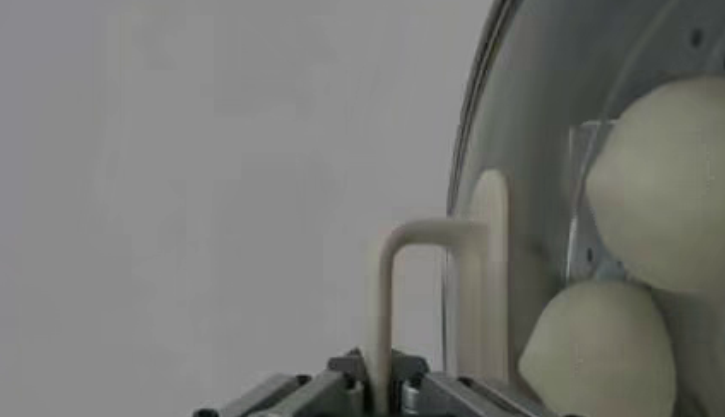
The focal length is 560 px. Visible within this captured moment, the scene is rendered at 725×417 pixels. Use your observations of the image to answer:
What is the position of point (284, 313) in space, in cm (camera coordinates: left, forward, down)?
(6.9, 49.5, 9.3)

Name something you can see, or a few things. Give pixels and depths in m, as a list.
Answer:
- white handle [382,291]: 0.209 m

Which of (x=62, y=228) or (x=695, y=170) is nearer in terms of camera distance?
(x=695, y=170)

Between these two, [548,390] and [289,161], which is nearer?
[548,390]

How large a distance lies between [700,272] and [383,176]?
1.104ft

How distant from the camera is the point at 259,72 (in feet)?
1.648

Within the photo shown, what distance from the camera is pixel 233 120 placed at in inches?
19.78

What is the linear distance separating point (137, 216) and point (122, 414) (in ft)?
0.568

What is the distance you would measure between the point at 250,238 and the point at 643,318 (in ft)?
1.115

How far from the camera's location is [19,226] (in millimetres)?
482

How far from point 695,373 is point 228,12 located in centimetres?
43.9

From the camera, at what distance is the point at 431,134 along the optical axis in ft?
1.669

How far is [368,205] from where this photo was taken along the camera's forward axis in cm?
50.7

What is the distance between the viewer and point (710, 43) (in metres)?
0.224

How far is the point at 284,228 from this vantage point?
0.501 m

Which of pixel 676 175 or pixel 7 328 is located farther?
pixel 7 328

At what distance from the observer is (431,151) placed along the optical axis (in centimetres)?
50.9

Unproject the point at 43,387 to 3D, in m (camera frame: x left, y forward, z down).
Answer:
(0.278, 0.478, 0.156)
